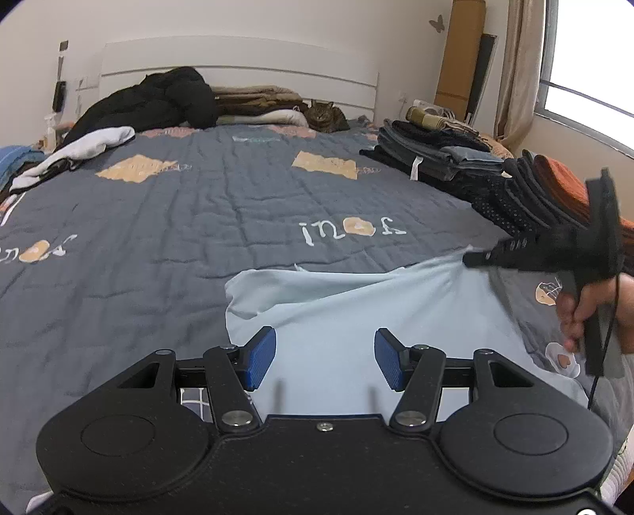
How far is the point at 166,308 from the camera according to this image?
27.3 cm

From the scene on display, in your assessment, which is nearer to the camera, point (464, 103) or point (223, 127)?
point (223, 127)

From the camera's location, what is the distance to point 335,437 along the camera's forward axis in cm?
5.8

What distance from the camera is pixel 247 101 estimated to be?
1.252 m

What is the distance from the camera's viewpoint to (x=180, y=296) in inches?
11.51

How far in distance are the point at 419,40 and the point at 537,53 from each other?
90.5cm

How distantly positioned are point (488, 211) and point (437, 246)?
0.295 m

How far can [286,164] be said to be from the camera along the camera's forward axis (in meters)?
0.789

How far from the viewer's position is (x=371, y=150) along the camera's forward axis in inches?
41.18

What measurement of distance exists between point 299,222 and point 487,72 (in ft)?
6.581

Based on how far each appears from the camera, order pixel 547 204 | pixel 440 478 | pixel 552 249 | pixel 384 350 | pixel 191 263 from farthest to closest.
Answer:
pixel 547 204 → pixel 191 263 → pixel 552 249 → pixel 384 350 → pixel 440 478

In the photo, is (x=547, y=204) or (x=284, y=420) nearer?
(x=284, y=420)

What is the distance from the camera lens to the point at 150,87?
3.416 feet

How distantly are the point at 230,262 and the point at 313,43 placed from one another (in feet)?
5.615

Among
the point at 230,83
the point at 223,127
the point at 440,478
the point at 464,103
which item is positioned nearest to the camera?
the point at 440,478

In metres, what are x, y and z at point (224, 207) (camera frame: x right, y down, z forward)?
(-0.176, -0.093, 0.491)

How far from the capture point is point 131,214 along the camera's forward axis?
0.420 meters

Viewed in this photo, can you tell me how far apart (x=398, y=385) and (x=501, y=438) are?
0.177 feet

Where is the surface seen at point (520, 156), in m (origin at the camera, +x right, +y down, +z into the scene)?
(1.184, -0.636, 1.434)

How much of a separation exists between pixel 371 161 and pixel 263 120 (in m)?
0.665

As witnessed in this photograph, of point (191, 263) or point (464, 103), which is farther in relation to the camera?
point (464, 103)

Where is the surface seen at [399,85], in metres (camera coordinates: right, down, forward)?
(0.531, -1.260, 1.819)

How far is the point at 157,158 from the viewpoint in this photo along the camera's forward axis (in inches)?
27.94
